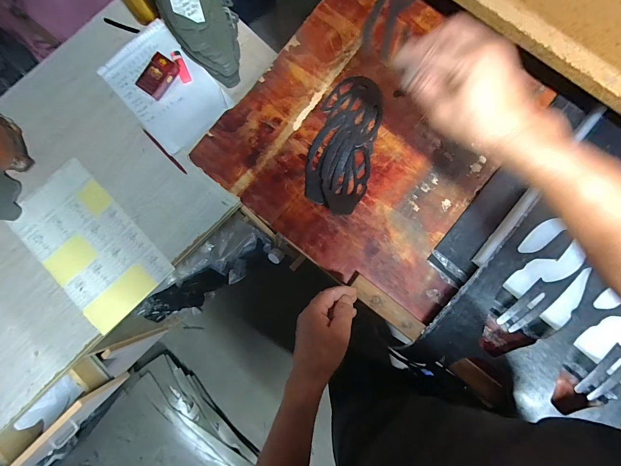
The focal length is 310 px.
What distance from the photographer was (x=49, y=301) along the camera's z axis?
0.645 m

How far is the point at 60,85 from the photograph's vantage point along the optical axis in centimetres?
68.5

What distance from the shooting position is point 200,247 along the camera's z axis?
1003 mm

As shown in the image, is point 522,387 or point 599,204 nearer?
point 599,204

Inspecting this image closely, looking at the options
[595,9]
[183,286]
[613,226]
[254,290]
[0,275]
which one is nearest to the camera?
[613,226]

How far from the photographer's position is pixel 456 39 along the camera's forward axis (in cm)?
29.4

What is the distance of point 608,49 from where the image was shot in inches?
17.16

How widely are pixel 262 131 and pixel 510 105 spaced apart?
0.391m

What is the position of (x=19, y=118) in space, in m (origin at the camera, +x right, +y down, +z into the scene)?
(-0.646, -0.253, 0.679)

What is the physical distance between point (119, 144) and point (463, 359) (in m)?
0.801

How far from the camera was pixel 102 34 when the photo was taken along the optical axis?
2.367 ft

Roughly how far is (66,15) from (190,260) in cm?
122.8

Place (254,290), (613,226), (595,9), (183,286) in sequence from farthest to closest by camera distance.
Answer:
1. (254,290)
2. (183,286)
3. (595,9)
4. (613,226)

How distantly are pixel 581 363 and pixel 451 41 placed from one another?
1.762 ft

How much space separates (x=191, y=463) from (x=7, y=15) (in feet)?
6.245

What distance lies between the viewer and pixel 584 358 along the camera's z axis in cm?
49.9

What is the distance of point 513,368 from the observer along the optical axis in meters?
0.478

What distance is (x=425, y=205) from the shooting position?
53.9 cm

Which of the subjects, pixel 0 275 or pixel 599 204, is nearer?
pixel 599 204

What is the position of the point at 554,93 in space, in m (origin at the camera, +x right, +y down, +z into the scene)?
(0.439, -0.252, 0.551)

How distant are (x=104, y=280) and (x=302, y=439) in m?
0.541

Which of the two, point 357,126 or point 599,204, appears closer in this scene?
point 599,204

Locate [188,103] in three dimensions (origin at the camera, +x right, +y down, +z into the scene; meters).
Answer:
(-0.278, -0.296, 0.701)
